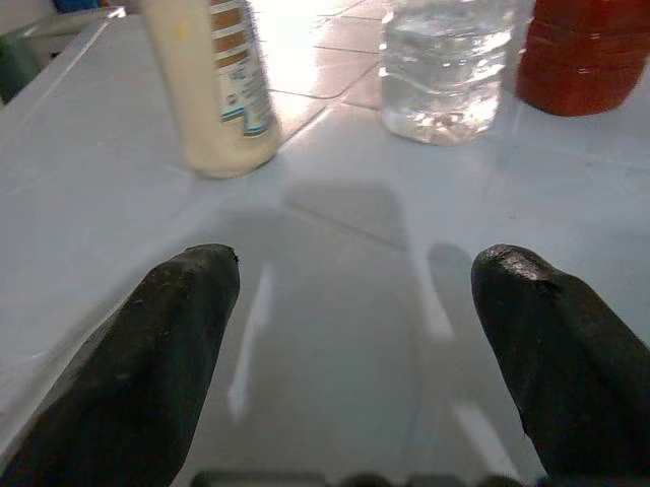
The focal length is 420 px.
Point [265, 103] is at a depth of 7.0 inches.
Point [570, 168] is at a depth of 7.2 inches.
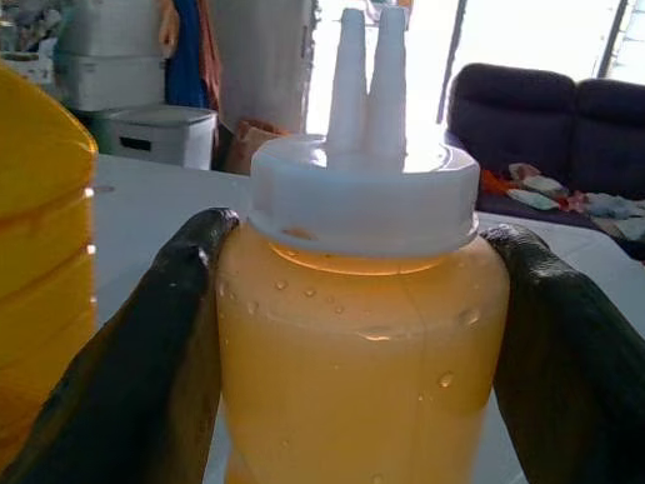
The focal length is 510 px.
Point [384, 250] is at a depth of 2.6 inches.
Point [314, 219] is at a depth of 2.6 inches.
